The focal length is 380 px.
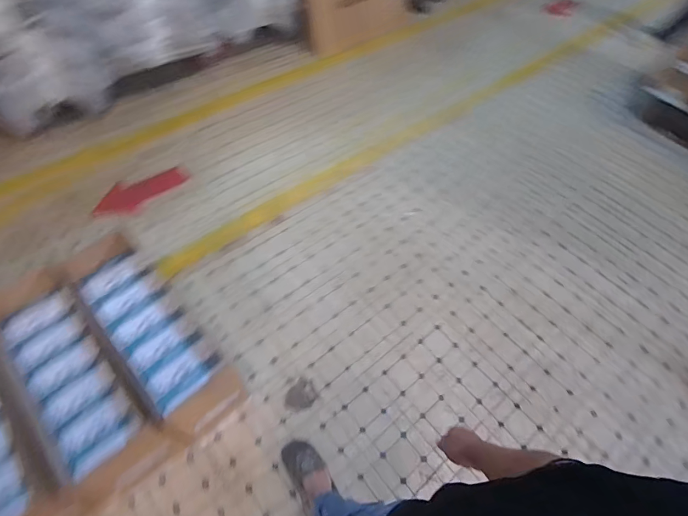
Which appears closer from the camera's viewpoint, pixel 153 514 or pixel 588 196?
pixel 153 514

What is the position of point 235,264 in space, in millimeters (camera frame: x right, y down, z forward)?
(-498, 29, 1733)

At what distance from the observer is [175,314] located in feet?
4.136

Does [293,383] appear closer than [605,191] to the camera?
Yes

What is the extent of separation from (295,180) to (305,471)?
5.542ft

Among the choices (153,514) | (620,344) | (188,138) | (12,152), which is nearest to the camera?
(153,514)

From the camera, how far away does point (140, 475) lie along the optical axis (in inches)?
41.59

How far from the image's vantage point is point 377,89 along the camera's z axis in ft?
7.449

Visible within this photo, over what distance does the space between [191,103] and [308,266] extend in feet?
4.720

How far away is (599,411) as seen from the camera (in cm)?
139.0

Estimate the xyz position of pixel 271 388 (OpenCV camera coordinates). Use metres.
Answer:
(-0.268, 0.487, 1.409)

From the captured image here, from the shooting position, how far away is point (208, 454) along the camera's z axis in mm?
1280

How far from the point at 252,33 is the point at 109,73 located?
0.879 metres

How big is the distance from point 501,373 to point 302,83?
79.54 inches

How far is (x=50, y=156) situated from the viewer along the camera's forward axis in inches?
79.06

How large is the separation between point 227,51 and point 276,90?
38.3cm

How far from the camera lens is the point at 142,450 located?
1070 millimetres

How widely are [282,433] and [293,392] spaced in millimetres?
141

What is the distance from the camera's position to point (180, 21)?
2.209 m

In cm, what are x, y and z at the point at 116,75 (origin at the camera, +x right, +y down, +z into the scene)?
(-128.3, -103.0, 213.8)

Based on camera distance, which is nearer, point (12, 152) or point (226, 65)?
point (12, 152)

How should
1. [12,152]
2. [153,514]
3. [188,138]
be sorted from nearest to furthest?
[153,514], [12,152], [188,138]

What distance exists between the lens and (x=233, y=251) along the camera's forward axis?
5.898 ft
